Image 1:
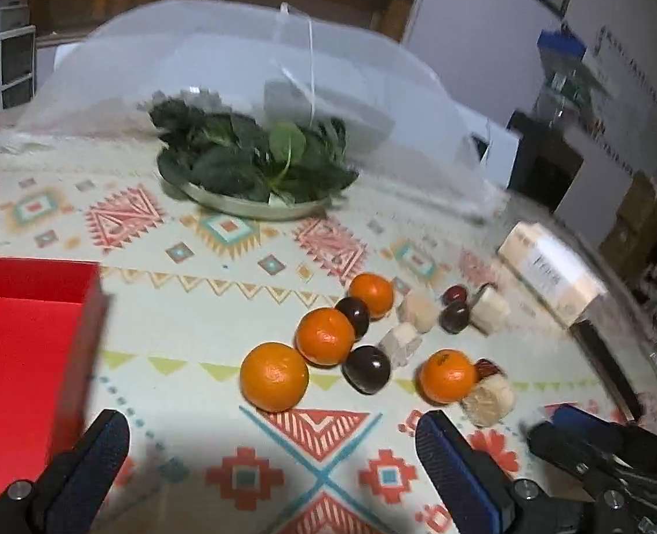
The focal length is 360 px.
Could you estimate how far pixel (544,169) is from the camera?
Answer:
1.371 metres.
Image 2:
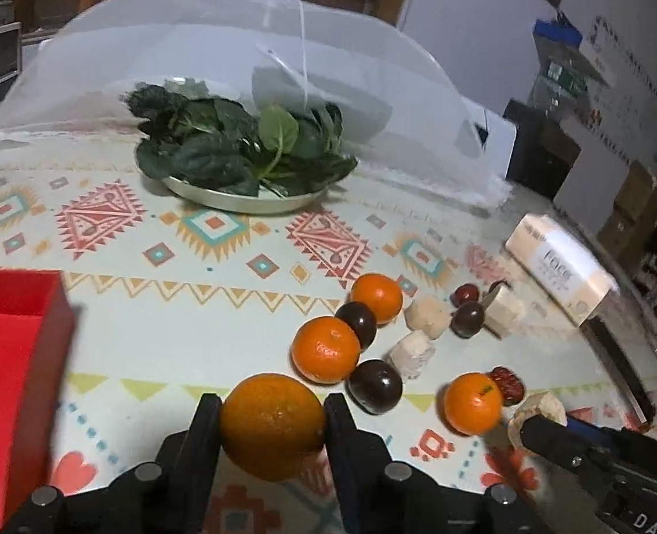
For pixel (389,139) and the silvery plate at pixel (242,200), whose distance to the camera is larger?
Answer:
Pixel (389,139).
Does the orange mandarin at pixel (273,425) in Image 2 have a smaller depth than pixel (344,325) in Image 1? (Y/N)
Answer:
Y.
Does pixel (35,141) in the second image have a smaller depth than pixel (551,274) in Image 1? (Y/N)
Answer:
Y.
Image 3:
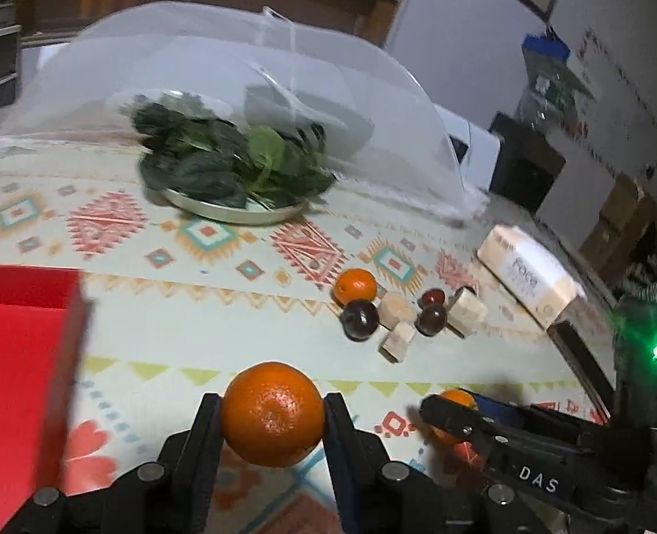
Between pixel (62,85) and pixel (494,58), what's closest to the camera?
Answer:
Pixel (62,85).
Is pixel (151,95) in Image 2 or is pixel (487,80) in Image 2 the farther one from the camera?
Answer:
Pixel (487,80) in Image 2.
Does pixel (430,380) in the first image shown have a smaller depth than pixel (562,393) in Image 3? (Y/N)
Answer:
Y.
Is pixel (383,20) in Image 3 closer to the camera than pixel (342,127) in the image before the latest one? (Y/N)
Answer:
N.
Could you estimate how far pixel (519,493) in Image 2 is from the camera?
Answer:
0.163 metres.
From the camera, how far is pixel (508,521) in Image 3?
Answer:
0.053 metres.
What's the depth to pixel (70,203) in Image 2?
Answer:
0.226 metres.
